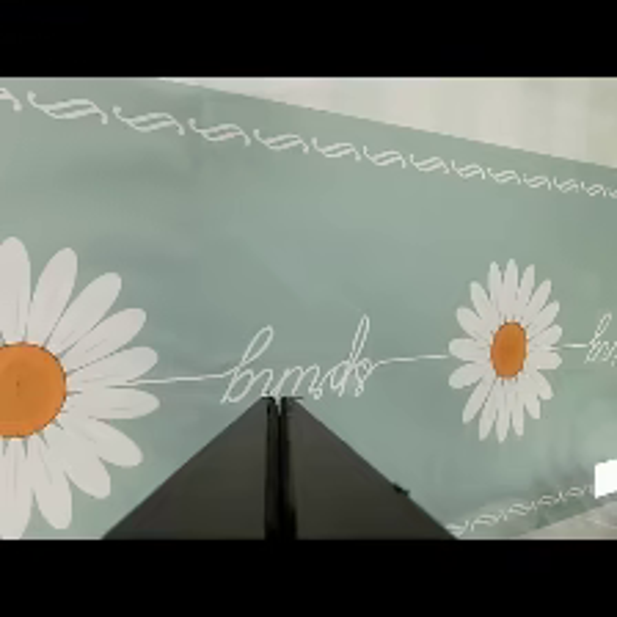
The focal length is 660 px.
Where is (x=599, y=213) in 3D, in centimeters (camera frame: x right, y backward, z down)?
(23.3, -49.6, -7.9)

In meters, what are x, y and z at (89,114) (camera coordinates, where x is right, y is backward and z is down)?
(-0.082, -0.274, -0.085)

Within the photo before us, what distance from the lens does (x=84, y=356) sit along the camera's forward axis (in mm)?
281

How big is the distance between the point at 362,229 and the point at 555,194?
18.0cm

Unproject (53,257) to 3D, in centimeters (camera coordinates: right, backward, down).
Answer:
(-9.6, -27.1, -2.5)

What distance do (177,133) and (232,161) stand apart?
0.030 metres

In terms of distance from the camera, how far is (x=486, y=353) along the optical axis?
0.433 meters

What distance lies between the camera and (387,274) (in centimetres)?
37.7

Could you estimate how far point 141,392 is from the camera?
0.297 metres

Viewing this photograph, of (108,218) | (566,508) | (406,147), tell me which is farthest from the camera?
(566,508)

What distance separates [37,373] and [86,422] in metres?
0.031

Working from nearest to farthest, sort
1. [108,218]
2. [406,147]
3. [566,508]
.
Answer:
1. [108,218]
2. [406,147]
3. [566,508]

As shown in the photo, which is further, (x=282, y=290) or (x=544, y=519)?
(x=544, y=519)

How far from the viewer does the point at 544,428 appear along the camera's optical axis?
47.6cm

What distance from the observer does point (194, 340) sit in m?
0.311

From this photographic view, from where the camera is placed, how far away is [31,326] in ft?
0.879

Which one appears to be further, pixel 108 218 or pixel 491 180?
pixel 491 180

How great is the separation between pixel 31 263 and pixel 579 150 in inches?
15.29

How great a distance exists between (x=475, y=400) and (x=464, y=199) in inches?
5.10

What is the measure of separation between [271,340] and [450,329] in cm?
13.3

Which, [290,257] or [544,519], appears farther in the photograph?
[544,519]

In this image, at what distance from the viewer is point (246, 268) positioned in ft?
1.064

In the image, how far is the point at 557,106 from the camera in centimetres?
45.5
